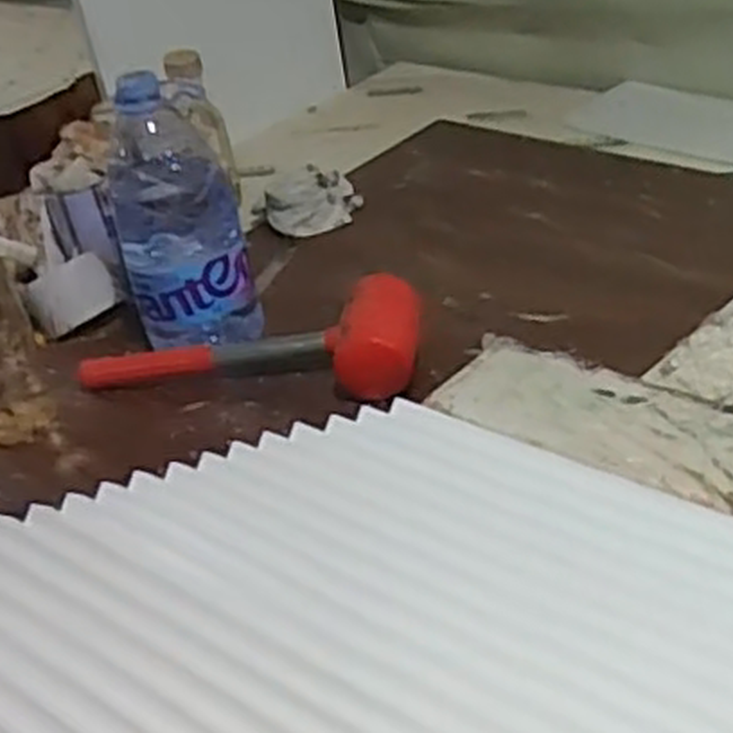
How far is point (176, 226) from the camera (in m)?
0.805
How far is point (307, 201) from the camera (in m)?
1.067
